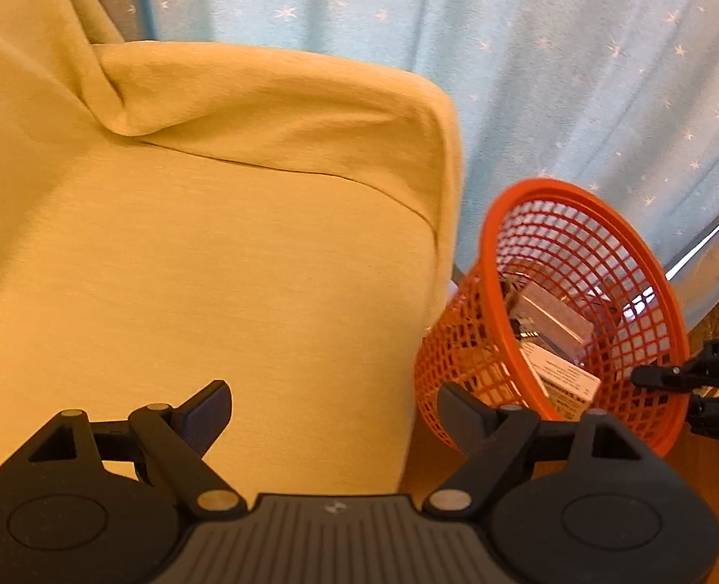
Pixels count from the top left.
- Compute the depth of the pale blue star-print curtain located at x=559, y=59 in camera coordinates. In inches, please. Number only.
= 17.8
- Quick sanity check: the point at x=650, y=375 more than 19in out from the camera? Yes or no?
= no
- Check: the point at x=558, y=155 nearer than 37in to camera? Yes or no?
= yes
- I'd like the distance from the camera to the yellow-covered sofa located at x=186, y=251. In inches, please. Number only.
= 17.0
- So how far away from us is the white labelled box located at x=567, y=381 in this picture in inches? Number only.
= 10.3
